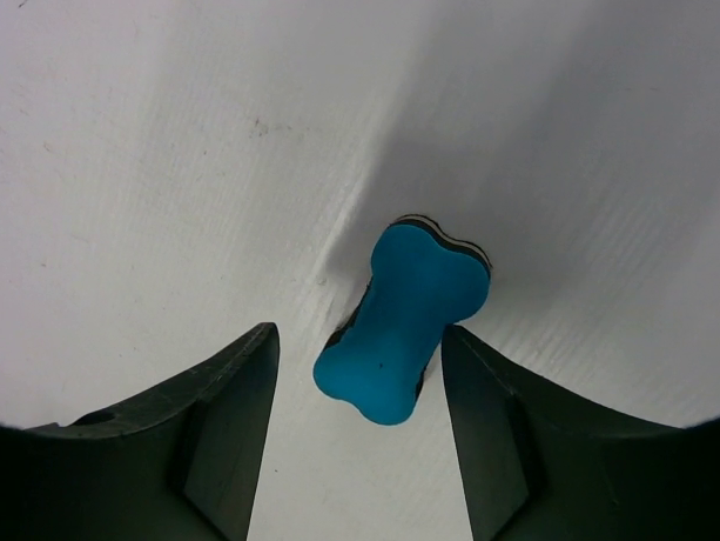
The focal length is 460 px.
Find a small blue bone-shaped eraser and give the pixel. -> (403, 322)
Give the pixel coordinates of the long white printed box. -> I can't tell, because I don't see any long white printed box.
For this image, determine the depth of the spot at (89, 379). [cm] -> Approximately 23.0 cm.
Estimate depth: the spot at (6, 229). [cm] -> Maybe 21.3 cm.
